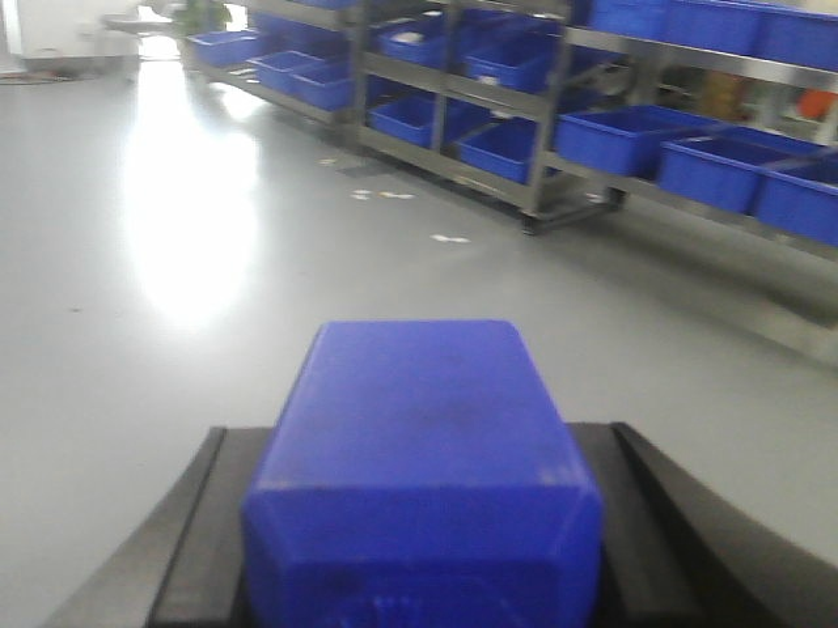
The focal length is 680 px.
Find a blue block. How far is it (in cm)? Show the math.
Position in the image: (423, 493)
Opposite edges: (255, 474), (591, 474)
Apparent size = 591 - 255 = 336 px
True size ≈ 4.0 cm
Distance from the camera = focal length * true size / apparent size = 680 * 4.0 / 336 = 8.1 cm
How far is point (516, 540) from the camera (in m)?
0.075
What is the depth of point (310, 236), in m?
2.662
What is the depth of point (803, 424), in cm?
182.6
